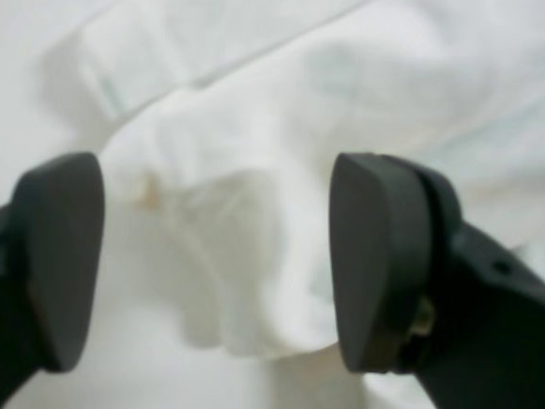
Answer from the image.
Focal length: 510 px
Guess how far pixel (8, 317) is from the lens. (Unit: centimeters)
That's 7.9cm.
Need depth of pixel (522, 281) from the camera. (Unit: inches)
It's about 2.9in away.
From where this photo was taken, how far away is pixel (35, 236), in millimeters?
Around 81mm.
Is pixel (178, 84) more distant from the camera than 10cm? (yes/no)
Yes
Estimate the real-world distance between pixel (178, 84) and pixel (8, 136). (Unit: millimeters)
I get 65mm.
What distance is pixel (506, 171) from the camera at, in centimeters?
Roughly 14.6cm from the viewpoint.
